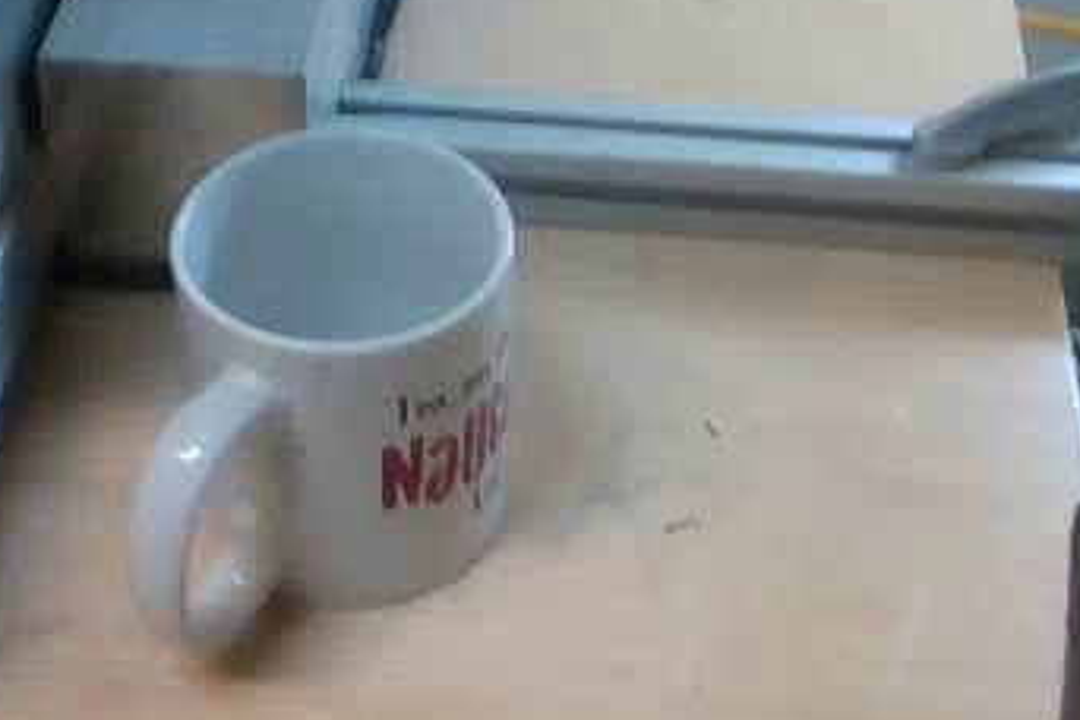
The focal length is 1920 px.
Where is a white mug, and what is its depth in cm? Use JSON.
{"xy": [333, 468], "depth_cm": 45.0}
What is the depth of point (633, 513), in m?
0.51
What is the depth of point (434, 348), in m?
0.43
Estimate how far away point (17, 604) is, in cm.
49.1
